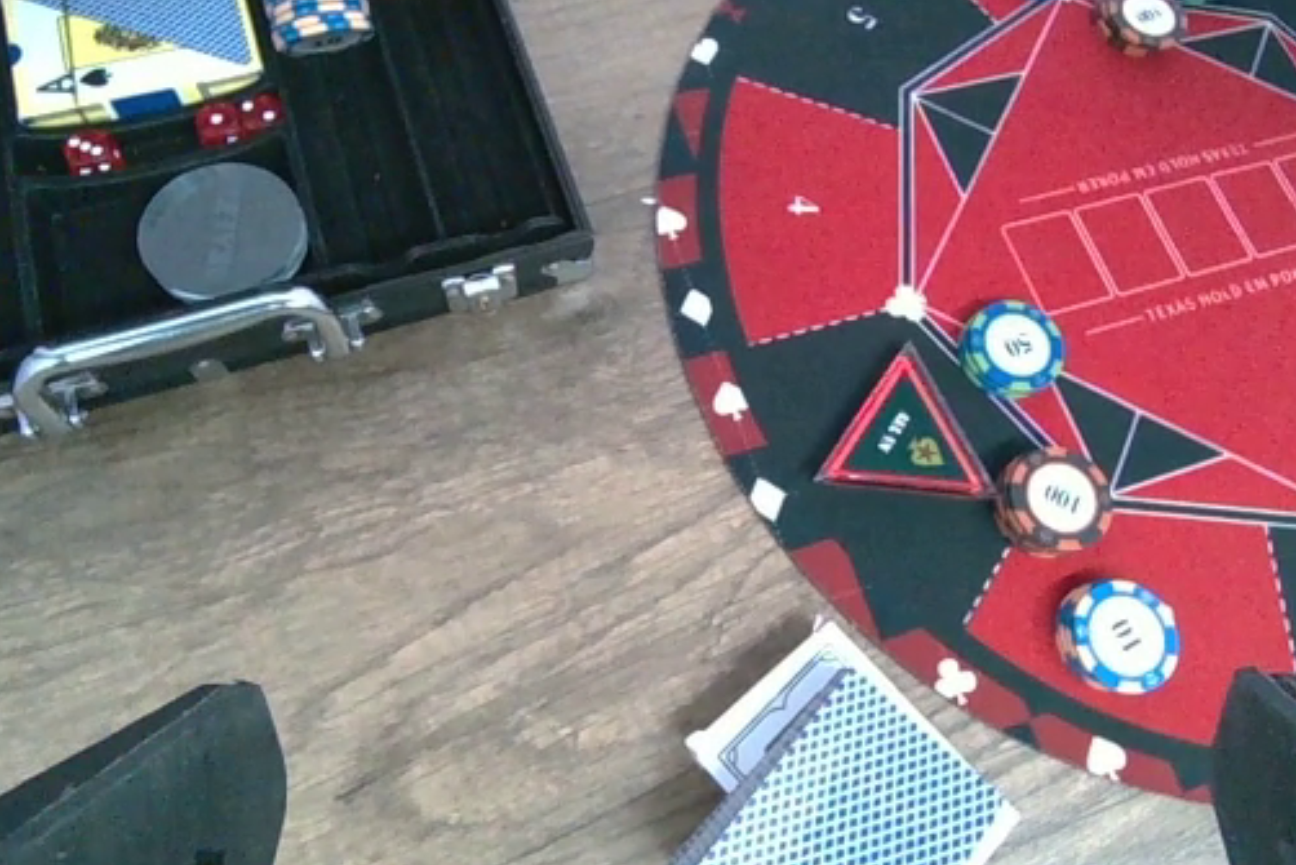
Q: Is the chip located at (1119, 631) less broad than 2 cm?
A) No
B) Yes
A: A)
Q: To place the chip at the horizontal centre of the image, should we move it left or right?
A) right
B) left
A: B)
